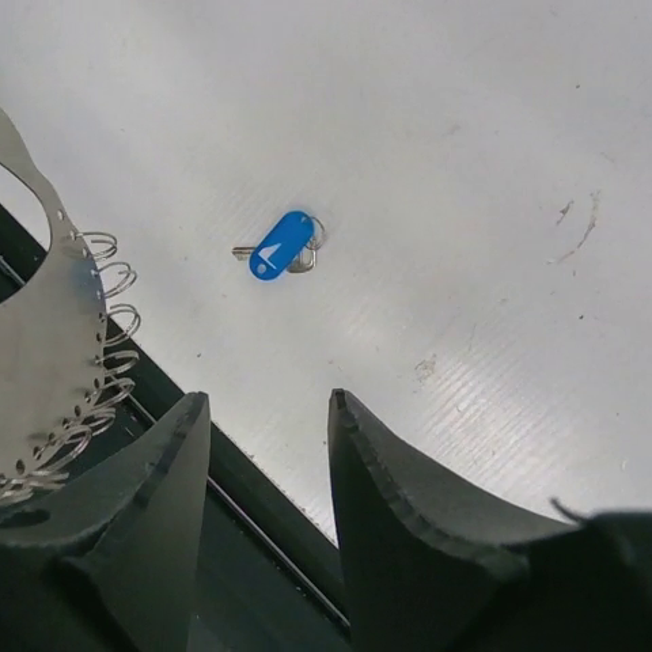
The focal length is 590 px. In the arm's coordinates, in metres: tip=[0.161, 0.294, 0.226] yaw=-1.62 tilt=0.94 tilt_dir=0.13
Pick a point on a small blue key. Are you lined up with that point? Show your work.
Small blue key: at (290, 237)
Where the gripper would land, going straight down: (354, 372)
Offset right in the picture ≈ -0.037 m
Offset up in the picture ≈ 0.081 m
Picture right, in the arm's axes = (cos(yaw), sin(yaw)) = (cos(-1.62), sin(-1.62)) = (-0.049, -0.999)
Picture up, in the arm's axes = (-sin(yaw), cos(yaw)) = (0.999, -0.049)
Move = offset right * picture right + offset up * picture up = -0.037 * (-0.049, -0.999) + 0.081 * (0.999, -0.049) = (0.083, 0.033) m
Target = tip + move = (0.161, 0.294) + (0.083, 0.033) = (0.244, 0.327) m
Distance to move = sqrt(0.083^2 + 0.033^2) = 0.089 m
Lined up (within 0.02 m)? 0.089 >= 0.02, so no
